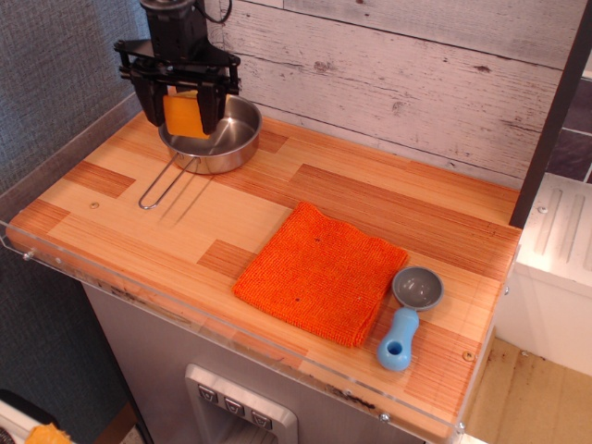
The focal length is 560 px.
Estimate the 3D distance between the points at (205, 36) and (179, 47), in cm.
4.2
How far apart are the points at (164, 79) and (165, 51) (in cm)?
3.1
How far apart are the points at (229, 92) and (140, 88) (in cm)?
7.4
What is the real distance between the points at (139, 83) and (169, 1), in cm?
7.9
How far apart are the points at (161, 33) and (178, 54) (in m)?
0.019
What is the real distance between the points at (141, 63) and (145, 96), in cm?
2.7
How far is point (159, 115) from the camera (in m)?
0.484
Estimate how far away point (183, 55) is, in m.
0.426
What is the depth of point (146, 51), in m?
0.439
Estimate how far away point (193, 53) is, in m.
0.438
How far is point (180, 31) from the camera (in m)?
0.412
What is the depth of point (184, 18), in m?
0.409
